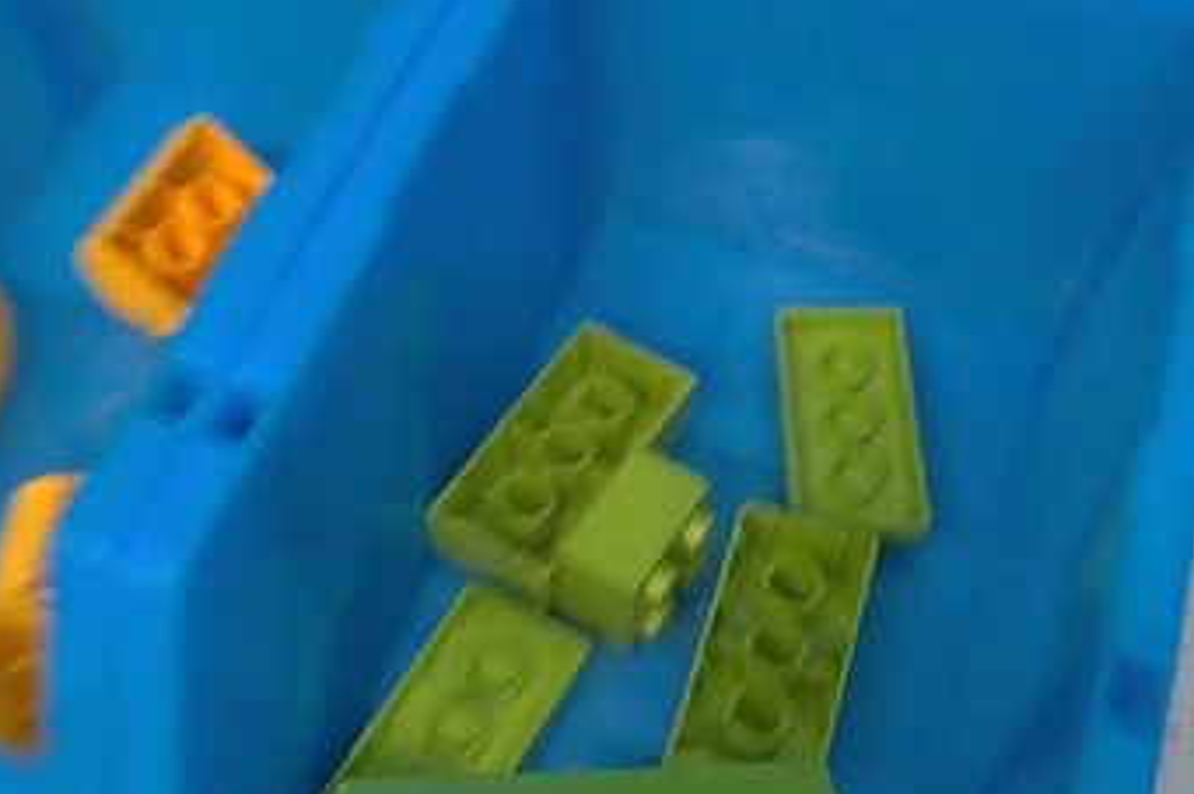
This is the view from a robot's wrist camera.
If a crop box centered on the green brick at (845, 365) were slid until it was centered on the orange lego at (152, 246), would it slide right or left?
Left
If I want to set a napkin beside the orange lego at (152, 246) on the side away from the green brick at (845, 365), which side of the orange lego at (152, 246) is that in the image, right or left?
Left
